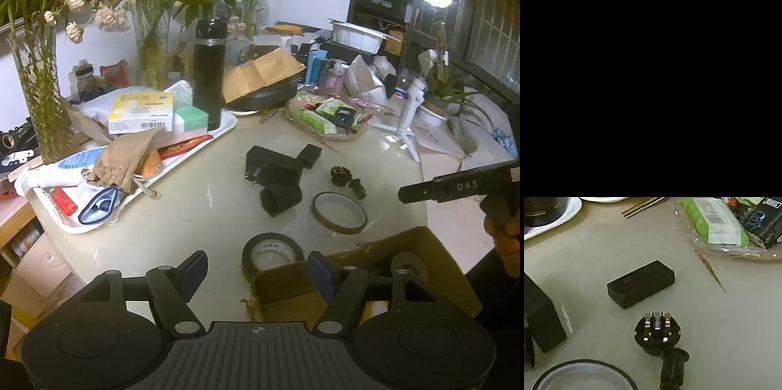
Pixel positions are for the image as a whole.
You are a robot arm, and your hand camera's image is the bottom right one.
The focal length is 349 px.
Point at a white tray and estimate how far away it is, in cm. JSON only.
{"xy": [565, 217], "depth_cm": 47.2}
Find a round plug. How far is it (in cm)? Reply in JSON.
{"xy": [658, 333], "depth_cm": 30.4}
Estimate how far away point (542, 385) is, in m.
0.287
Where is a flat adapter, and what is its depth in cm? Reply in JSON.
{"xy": [532, 308], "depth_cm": 29.2}
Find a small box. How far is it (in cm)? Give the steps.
Location: (642, 284)
Edges: (611, 298), (671, 269)
Size in the image = √((671 - 611)² + (298 - 269)²) = 67 px
Physical size ≈ 7.3 cm
Depth = focal length × physical size / size in the image = 349 × 7.3 / 67 = 38.0 cm
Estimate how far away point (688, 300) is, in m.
0.359
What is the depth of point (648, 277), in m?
0.369
